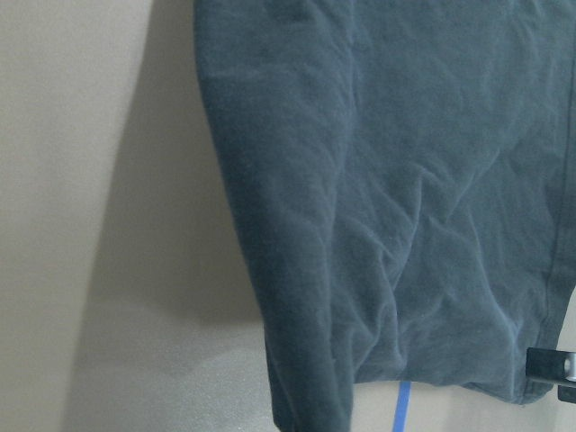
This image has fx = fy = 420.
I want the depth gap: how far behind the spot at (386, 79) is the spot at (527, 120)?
Relative to the spot at (386, 79), the spot at (527, 120) is further back by 71 millimetres.
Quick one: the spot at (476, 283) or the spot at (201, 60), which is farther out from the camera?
Ranking the spot at (201, 60) and the spot at (476, 283) by depth, the farther comes out as the spot at (476, 283).
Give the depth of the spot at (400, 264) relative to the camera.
The spot at (400, 264) sits 237 millimetres from the camera.
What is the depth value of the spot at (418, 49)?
The z-distance from the camera to the spot at (418, 49) is 248 millimetres.
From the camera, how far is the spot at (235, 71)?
From the viewpoint of this photo, the spot at (235, 71) is 179 millimetres away.
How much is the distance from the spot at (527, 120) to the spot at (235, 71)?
Going straight from the spot at (527, 120) to the spot at (235, 71) covers 239 millimetres.
